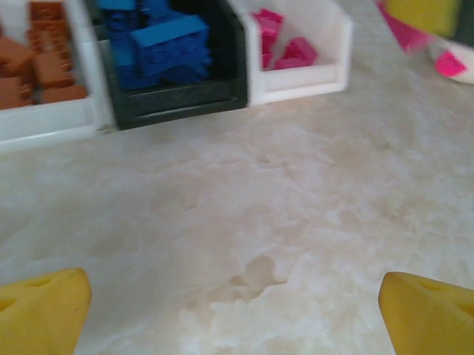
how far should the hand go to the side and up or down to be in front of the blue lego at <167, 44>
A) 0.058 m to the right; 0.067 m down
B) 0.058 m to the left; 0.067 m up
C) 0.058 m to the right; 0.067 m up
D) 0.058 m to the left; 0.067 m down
B
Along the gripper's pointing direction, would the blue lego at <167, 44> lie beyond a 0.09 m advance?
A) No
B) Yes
B
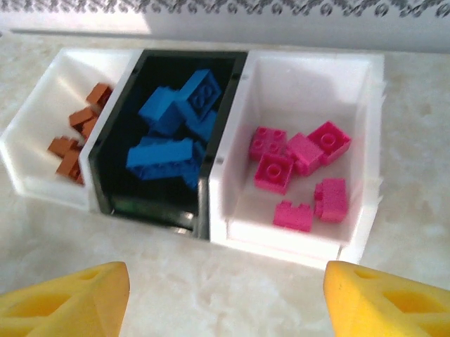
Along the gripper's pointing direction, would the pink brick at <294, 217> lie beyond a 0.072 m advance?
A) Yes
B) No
A
